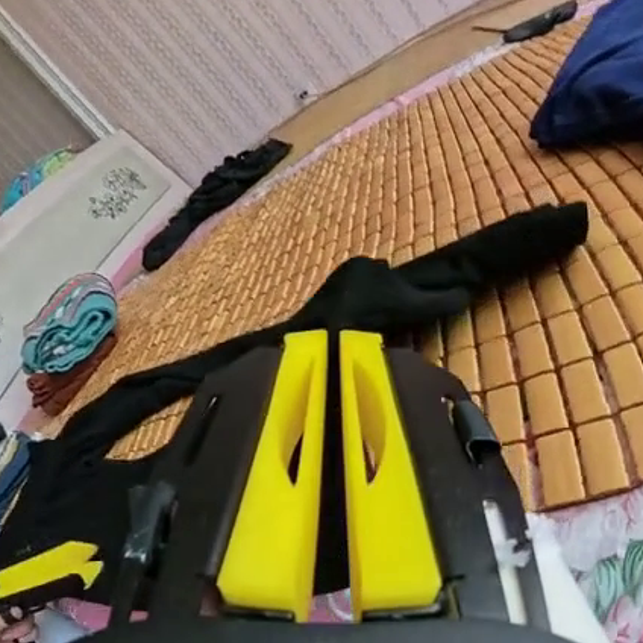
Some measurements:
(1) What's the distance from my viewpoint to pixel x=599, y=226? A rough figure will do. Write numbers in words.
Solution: Twenty-seven centimetres
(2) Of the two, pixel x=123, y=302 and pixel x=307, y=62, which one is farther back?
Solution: Pixel x=307, y=62
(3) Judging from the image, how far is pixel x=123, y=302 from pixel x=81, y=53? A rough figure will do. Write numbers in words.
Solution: One hundred fifty centimetres
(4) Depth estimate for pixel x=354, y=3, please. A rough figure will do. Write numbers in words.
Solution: One hundred forty-nine centimetres
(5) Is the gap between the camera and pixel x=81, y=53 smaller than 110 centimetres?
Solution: No
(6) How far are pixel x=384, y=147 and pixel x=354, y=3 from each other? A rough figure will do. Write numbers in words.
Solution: One hundred twenty-eight centimetres
